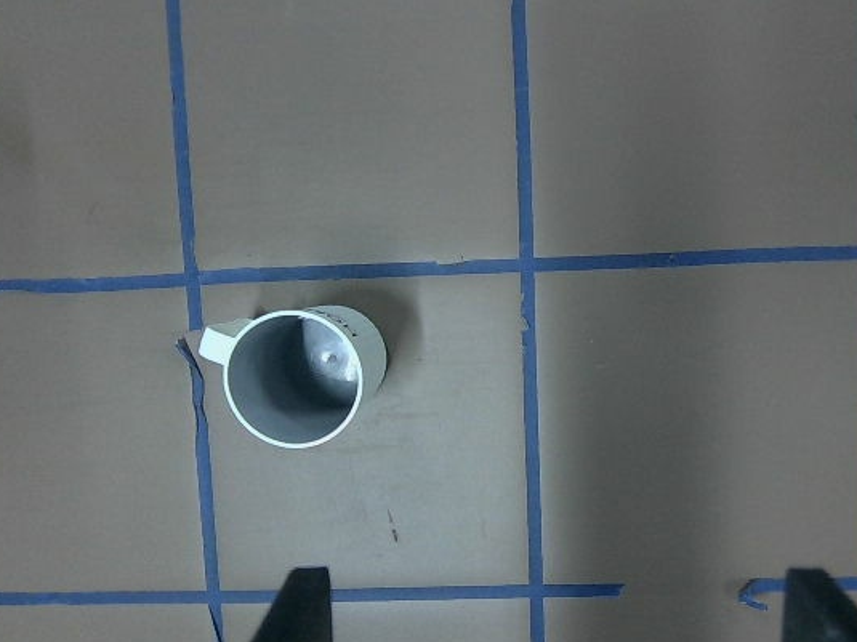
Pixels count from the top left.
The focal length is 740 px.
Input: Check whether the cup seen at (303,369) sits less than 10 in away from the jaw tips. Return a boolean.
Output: False
